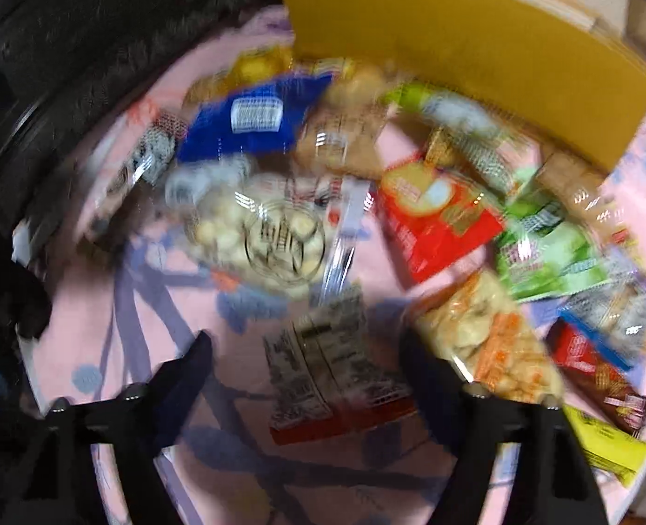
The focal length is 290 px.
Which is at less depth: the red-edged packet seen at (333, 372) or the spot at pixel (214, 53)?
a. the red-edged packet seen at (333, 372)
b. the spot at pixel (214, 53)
a.

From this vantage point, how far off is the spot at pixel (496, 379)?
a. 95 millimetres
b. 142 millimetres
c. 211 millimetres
a.

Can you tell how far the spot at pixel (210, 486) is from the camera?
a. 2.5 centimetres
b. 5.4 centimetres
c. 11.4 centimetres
c.

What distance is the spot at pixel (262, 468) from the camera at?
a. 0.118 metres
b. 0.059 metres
a.

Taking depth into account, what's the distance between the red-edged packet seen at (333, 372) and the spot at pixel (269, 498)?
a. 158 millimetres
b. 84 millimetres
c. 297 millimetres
b.

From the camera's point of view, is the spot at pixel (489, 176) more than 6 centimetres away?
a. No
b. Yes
b.

